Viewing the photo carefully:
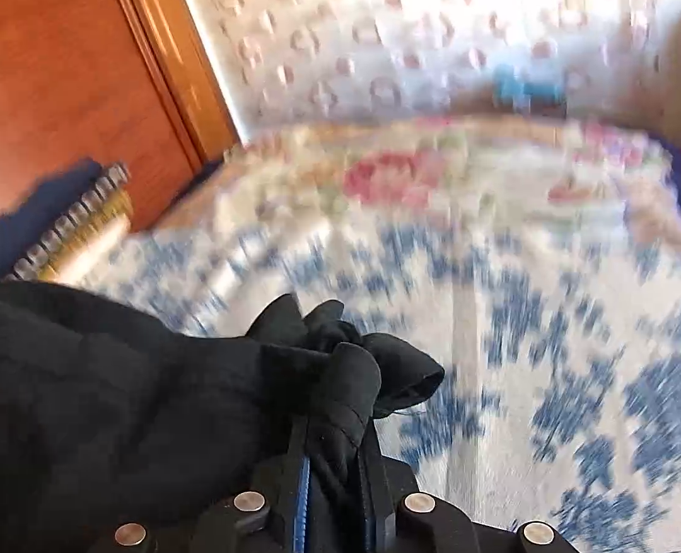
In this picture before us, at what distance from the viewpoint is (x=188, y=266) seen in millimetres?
302

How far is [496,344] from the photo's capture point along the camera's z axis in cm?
17.4

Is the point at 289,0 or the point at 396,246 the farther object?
the point at 289,0

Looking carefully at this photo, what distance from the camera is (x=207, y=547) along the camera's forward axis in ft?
0.184

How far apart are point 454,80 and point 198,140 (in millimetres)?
1182

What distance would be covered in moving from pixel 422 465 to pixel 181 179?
123.3 cm

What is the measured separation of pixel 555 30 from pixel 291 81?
4.394 ft

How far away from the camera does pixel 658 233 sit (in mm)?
569

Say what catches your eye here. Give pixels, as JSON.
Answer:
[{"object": "wooden wardrobe", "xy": [12, 67]}]

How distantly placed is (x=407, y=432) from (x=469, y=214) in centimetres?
67.0

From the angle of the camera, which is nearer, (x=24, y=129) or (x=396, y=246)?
(x=396, y=246)

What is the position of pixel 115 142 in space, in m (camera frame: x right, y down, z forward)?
(-0.625, -0.399, 0.921)

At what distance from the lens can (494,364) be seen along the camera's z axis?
0.543ft

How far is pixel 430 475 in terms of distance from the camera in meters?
0.133

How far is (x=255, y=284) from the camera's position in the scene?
25.5 centimetres

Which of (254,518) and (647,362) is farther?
(647,362)

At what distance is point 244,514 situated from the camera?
6.7 cm

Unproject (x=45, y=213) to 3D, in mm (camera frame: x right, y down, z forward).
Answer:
(-289, -74, 300)
